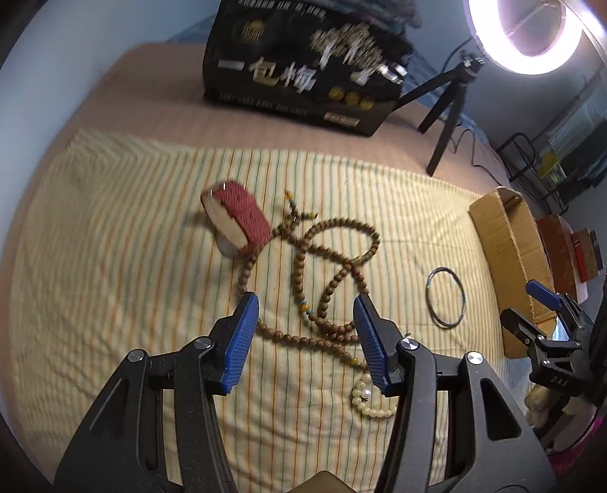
So how much further back is the surface at [239, 73] than the surface at [289, 364], then?
Answer: 4.9 centimetres
Identify whichever of the surface at [418, 294] and the surface at [339, 134] lies farther from the camera.
Answer: the surface at [339, 134]
How much distance separates the camera from the surface at [263, 256]?
Answer: 18.4 centimetres
Please estimate how far the surface at [263, 256] lies from the surface at [418, 294].
Answer: 15.5 centimetres
